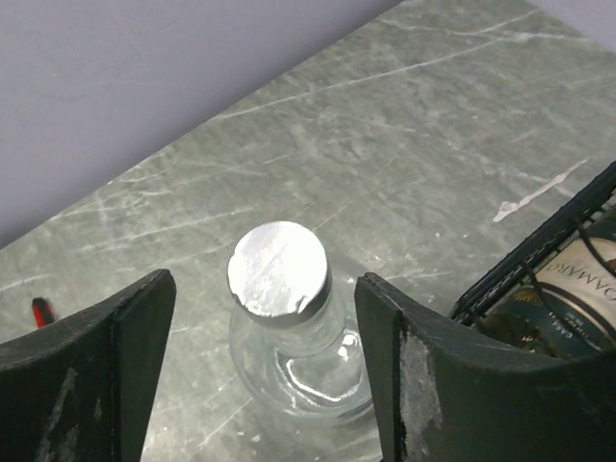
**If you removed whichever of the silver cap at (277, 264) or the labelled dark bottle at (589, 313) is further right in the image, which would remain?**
the silver cap

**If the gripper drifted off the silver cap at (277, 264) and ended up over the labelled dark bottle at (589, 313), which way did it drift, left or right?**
right

